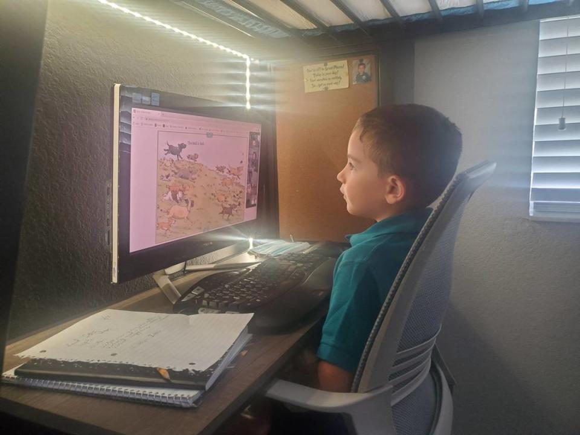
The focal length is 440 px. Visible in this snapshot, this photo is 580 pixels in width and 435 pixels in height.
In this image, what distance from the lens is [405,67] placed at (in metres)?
1.32

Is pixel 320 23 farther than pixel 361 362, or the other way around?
pixel 320 23

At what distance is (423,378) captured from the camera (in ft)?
2.43

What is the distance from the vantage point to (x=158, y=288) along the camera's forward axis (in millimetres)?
1006

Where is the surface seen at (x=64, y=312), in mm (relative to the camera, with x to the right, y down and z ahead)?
(-424, 179, 820)

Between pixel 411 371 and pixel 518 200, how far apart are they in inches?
30.7

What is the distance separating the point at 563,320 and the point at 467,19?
0.87 metres

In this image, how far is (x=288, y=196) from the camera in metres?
1.37

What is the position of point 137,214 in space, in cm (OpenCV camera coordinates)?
(-27, -1, 77)

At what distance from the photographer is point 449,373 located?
923 millimetres

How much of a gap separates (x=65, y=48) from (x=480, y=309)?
127 cm

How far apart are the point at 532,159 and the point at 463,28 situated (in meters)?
0.41

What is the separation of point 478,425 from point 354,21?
1.24 metres

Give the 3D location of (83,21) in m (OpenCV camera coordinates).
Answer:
(-0.40, -0.38, 0.85)

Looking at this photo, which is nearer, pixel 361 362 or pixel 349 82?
pixel 361 362

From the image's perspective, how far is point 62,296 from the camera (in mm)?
812

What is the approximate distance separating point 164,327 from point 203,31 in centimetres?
81

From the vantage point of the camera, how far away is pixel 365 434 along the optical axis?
1.96ft

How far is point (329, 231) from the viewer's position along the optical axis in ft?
4.37

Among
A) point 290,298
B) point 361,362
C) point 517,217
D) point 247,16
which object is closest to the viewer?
point 361,362

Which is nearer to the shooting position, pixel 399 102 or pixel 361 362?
pixel 361 362

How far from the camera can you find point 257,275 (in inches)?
35.9

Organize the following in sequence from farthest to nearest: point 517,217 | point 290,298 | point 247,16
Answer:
point 517,217 > point 247,16 > point 290,298
